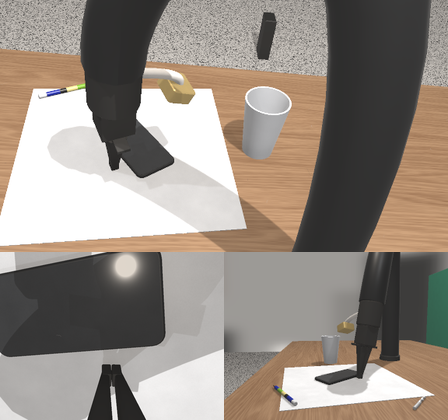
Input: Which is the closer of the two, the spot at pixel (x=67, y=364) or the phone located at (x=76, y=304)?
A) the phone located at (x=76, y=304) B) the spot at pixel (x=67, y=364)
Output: A
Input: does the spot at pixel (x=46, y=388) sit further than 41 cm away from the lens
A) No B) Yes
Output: A
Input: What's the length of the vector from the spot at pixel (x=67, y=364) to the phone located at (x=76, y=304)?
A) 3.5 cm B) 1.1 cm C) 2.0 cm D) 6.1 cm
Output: D
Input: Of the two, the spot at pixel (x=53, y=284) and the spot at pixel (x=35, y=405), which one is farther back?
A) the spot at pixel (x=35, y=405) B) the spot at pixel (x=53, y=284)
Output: A
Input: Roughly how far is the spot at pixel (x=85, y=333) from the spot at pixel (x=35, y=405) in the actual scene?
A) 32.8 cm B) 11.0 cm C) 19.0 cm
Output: B
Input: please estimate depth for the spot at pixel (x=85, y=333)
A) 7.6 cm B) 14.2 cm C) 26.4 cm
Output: B
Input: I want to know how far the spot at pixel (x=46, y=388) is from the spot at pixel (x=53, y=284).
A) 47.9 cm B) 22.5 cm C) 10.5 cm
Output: C
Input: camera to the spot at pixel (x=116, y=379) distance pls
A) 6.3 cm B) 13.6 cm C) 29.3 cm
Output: B
